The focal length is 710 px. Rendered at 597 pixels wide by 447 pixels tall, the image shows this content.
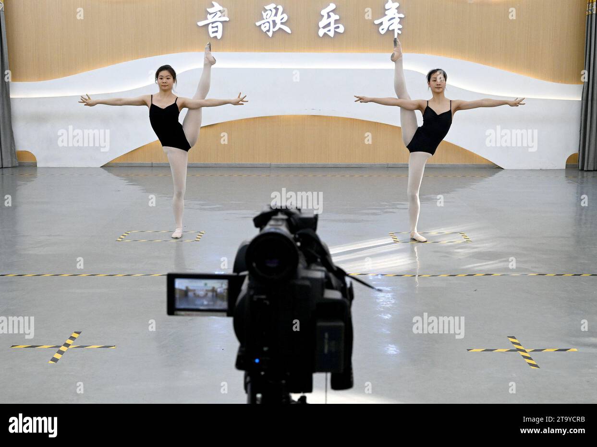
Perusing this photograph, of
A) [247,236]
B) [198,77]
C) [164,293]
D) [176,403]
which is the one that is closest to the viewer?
[176,403]

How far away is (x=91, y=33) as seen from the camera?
495 inches

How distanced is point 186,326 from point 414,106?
130 inches

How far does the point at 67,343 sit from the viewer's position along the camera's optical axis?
381 centimetres

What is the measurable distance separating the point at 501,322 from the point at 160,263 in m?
2.76

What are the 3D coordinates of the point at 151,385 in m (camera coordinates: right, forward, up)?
(-0.67, 3.24, -0.74)

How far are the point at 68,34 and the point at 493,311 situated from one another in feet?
34.4

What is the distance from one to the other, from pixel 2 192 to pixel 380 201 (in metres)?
5.00

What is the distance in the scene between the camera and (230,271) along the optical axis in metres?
5.44

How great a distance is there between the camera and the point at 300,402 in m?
1.82

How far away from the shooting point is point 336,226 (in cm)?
723

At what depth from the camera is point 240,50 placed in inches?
496

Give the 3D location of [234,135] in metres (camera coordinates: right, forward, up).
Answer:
(-1.15, 12.80, 1.58)

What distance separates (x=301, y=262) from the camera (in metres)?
1.83

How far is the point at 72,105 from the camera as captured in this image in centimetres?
1256

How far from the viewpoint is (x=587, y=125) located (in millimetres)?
12551

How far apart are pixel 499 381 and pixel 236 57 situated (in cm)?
1015

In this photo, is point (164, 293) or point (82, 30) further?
point (82, 30)

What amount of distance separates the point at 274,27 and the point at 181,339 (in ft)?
31.4

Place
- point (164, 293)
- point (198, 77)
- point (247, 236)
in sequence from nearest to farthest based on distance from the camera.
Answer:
1. point (164, 293)
2. point (247, 236)
3. point (198, 77)

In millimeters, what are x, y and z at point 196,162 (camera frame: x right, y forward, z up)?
(-1865, 12933, 1116)

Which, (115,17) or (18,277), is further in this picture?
(115,17)
